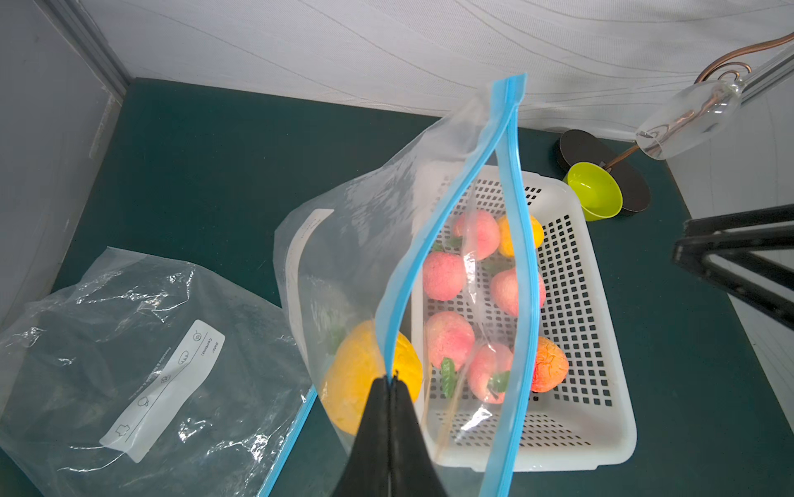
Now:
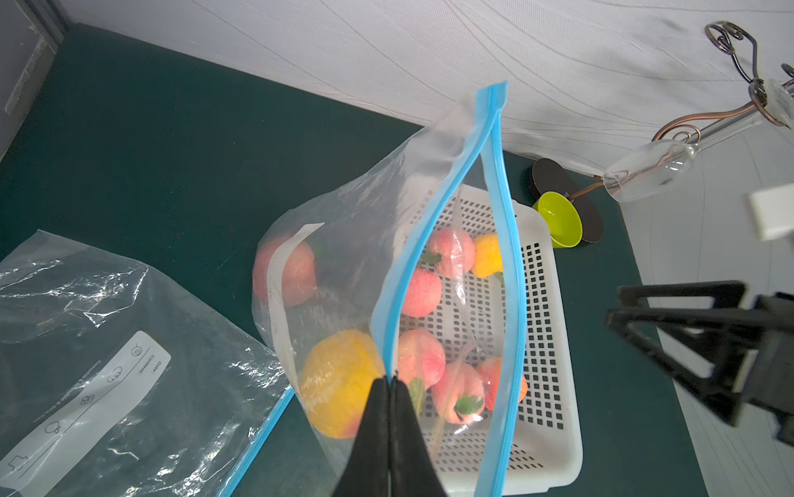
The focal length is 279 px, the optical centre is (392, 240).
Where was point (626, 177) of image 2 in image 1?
[666, 133]
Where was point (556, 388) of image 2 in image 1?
[600, 363]
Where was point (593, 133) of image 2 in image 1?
[625, 95]
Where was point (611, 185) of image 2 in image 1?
[650, 146]
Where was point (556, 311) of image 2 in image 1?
[593, 283]
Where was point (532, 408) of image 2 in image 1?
[577, 387]
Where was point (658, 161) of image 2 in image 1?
[701, 108]
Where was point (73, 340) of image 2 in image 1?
[147, 334]
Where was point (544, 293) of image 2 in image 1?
[579, 266]
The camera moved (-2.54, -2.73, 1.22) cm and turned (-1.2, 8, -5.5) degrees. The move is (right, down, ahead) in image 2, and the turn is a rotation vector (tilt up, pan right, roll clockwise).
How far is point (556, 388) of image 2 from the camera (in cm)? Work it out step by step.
Match in image 1: (600, 363)
Lens distortion: small, but non-square pixels can throw off triangulation
Estimated depth ≈ 38.8 cm
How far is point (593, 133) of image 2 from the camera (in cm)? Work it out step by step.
Match in image 1: (625, 95)
Lens distortion: small, but non-square pixels can throw off triangulation
Estimated depth ≈ 63.3 cm
